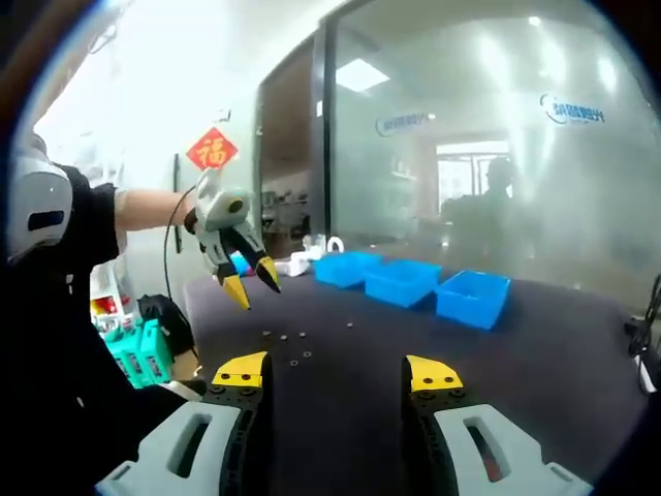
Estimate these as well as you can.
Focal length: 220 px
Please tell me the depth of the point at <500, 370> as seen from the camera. 18.4 centimeters
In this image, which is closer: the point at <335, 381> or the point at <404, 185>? the point at <335, 381>
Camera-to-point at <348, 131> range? 89.0 centimeters
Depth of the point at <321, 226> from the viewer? 108.8 centimeters
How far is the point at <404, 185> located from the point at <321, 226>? 48.8 centimeters
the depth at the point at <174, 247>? 137.3 centimeters
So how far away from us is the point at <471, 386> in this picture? 17.5 centimeters
